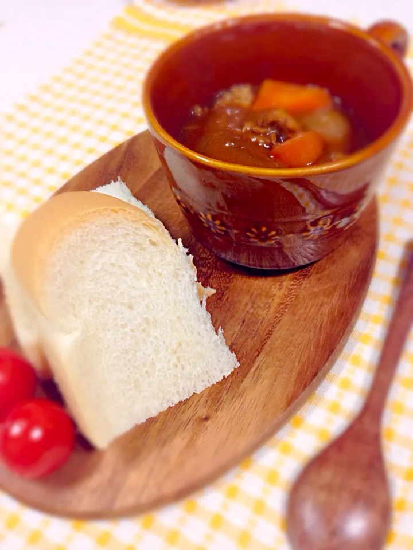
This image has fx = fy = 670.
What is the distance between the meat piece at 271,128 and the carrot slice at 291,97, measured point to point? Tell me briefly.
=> 3.5 cm or so.
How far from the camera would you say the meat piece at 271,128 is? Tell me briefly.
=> 29.5 cm or so.
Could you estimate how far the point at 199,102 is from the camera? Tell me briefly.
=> About 32.8 cm from the camera.
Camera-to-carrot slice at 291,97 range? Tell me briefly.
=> Its depth is about 32.1 cm.
